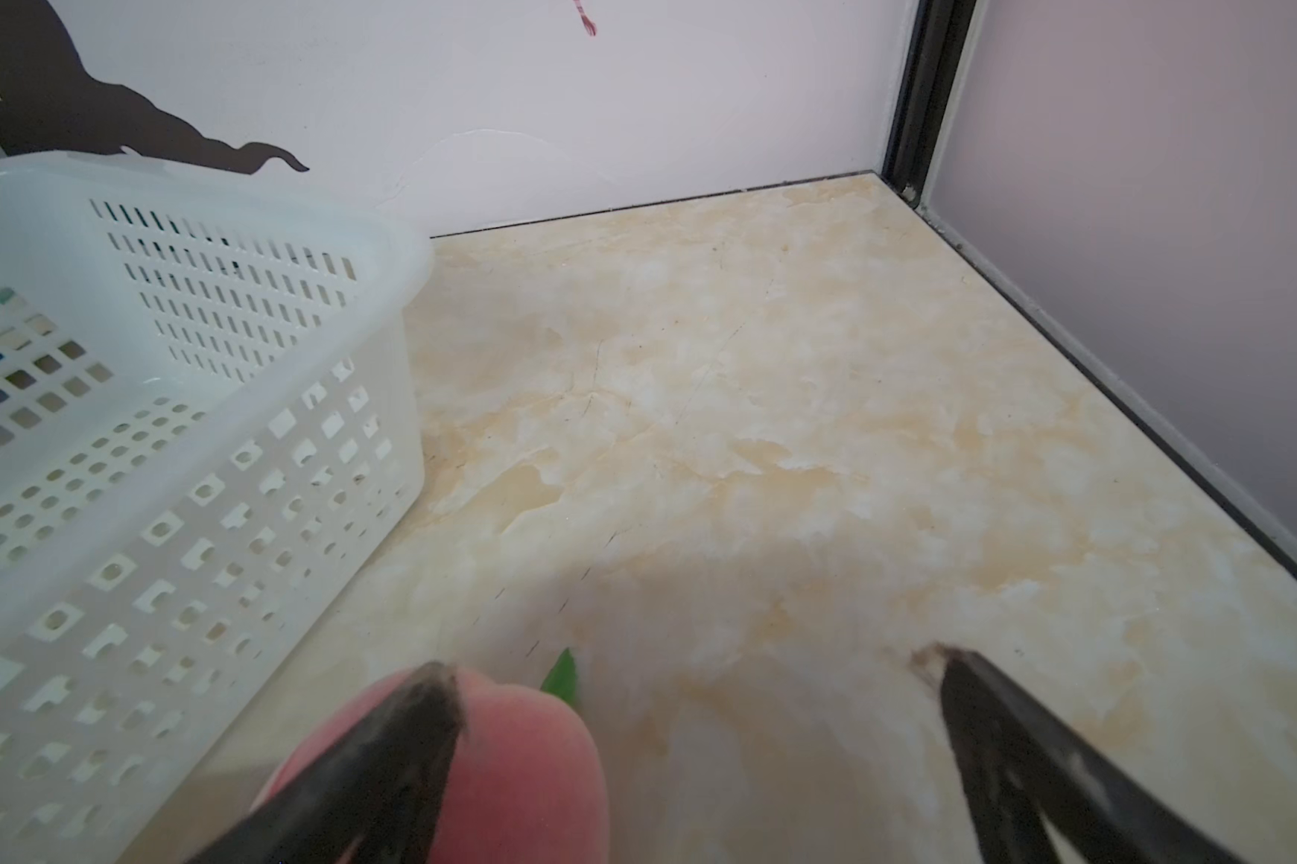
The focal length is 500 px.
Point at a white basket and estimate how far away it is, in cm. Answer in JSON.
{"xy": [211, 446], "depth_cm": 11.3}
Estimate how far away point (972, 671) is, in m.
0.084
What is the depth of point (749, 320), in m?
0.303
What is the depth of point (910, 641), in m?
0.181
